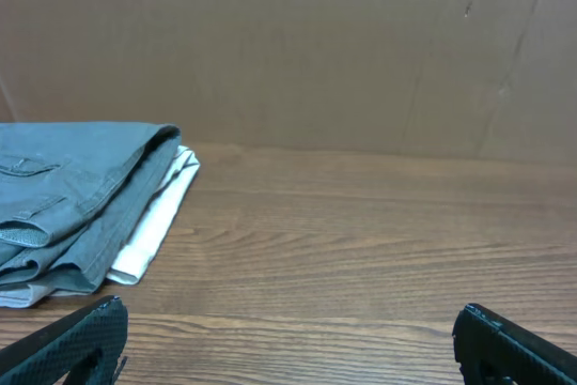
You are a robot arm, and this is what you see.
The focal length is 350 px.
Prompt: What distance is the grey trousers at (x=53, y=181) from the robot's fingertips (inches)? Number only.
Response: 13.1

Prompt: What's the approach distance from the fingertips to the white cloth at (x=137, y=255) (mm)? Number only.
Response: 203

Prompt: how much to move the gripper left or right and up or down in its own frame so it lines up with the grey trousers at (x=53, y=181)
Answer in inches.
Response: 9.1 left; 2.5 down

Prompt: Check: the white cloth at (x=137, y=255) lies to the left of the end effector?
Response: Yes

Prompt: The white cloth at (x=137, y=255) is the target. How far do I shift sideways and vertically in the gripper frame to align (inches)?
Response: 6.0 left; 5.0 down

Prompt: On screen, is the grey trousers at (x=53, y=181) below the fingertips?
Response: No

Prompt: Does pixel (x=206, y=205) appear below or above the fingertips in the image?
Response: Above

